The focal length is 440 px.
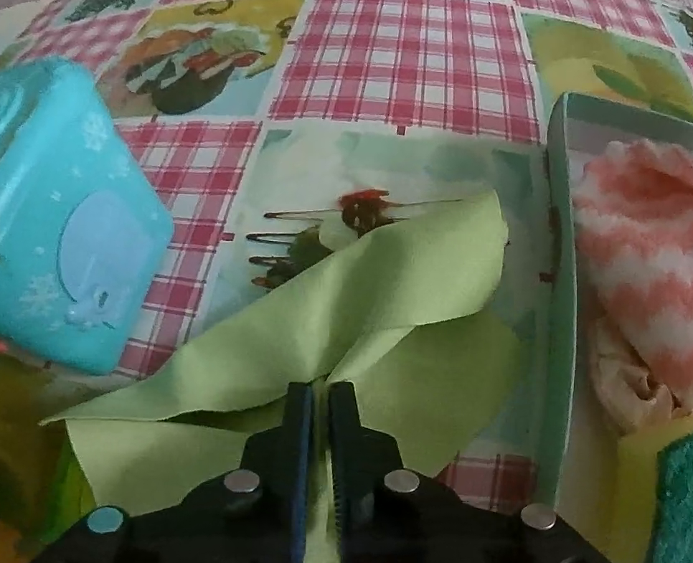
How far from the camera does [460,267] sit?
127mm

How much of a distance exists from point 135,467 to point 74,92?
10.5 centimetres

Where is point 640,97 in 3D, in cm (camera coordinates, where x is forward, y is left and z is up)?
(18.3, -16.0, 9.7)

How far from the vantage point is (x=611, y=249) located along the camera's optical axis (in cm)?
10.9

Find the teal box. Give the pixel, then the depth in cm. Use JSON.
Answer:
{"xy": [19, 219], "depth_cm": 8.2}

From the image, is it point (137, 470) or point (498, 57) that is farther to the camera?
point (498, 57)

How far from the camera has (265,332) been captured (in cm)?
12.9

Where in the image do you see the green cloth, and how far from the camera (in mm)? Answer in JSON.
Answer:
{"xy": [378, 275], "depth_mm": 130}

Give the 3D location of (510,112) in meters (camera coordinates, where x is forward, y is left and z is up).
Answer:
(0.179, -0.075, 0.075)

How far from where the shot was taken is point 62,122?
88mm

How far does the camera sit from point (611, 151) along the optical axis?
0.120m

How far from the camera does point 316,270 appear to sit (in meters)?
0.134

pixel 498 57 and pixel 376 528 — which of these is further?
pixel 498 57

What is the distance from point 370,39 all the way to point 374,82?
0.039 m

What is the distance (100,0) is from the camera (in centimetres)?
27.6

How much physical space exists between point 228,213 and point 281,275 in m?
0.037

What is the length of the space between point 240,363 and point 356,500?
0.209 feet

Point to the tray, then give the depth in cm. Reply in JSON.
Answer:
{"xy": [560, 275], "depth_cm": 13.0}

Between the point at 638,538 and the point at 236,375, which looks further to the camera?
the point at 236,375

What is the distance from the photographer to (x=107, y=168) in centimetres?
11.1
